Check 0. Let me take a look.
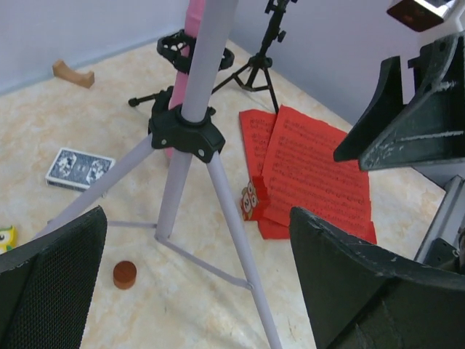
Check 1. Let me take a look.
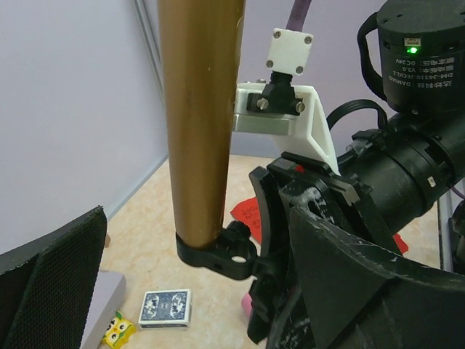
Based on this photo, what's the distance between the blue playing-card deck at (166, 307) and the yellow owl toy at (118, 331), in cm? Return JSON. {"value_cm": 8.9}
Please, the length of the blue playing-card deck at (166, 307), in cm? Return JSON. {"value_cm": 9.2}
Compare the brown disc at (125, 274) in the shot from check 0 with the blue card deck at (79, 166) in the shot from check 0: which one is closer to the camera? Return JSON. {"value": "brown disc"}
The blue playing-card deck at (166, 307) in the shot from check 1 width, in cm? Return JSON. {"value_cm": 6.4}
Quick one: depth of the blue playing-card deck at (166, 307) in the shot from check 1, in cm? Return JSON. {"value_cm": 55.7}
